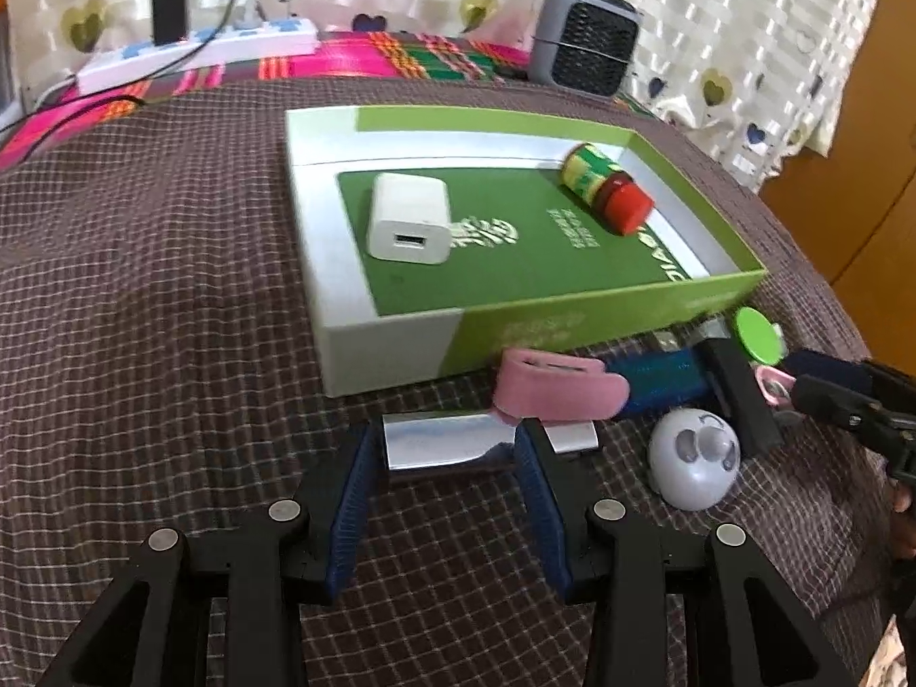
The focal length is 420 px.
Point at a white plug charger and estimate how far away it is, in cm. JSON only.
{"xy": [411, 214], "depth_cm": 16.4}
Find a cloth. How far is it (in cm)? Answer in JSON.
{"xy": [110, 370], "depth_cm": 11.5}
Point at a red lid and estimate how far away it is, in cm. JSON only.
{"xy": [630, 205], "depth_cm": 20.8}
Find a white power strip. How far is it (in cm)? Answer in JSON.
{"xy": [294, 36], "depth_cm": 32.0}
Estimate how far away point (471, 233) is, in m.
0.196
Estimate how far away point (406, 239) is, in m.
0.169
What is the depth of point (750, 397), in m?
0.144
